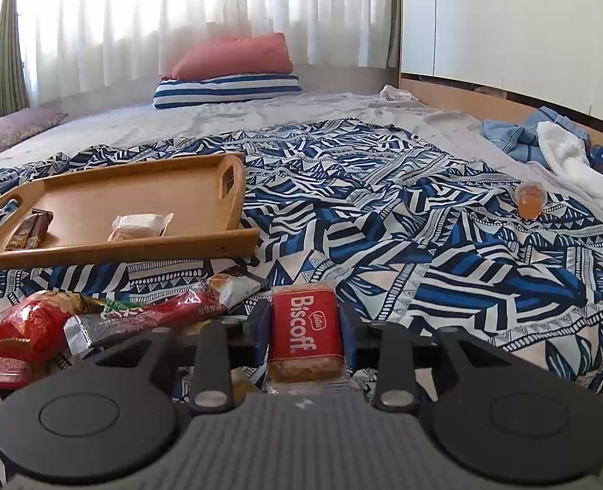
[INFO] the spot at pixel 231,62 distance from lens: 117.9 centimeters
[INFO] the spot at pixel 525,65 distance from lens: 68.0 centimeters
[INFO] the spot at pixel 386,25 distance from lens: 143.6 centimeters
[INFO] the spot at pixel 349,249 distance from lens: 27.0 centimeters
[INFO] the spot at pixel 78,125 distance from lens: 103.6 centimeters
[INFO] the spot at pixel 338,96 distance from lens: 120.9 centimeters
